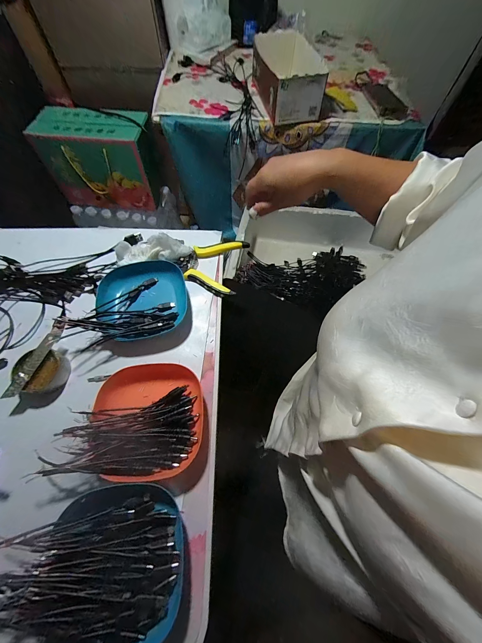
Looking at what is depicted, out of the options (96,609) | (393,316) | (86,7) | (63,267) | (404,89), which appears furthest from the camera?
(404,89)

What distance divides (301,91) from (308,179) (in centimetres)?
43.5

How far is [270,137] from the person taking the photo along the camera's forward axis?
2.234 ft

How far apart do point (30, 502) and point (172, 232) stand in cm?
45.1

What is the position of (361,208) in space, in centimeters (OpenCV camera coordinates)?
(16.9, -16.0, 36.0)

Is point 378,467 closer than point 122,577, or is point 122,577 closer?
point 378,467

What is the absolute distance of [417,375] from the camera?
0.583 feet

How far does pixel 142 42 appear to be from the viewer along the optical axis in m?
0.717

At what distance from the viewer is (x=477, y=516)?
118 millimetres

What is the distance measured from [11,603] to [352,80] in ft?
4.011

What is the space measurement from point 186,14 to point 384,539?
3.816ft

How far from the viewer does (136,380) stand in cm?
35.9

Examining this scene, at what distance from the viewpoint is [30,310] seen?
424 millimetres

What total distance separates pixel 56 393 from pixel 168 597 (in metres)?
0.279

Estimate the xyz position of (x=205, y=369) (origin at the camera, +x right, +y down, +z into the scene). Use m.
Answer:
(-0.054, 0.072, 0.385)

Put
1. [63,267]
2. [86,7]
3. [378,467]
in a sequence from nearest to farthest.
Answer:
[378,467]
[63,267]
[86,7]

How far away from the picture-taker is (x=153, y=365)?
0.354m

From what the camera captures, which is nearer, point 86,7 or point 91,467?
point 91,467

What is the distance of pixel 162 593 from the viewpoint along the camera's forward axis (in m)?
0.257

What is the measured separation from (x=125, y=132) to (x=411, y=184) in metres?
0.779

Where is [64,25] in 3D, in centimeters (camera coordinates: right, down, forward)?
(-47.4, -79.4, 68.5)

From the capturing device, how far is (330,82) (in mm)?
746

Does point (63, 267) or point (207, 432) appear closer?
point (207, 432)
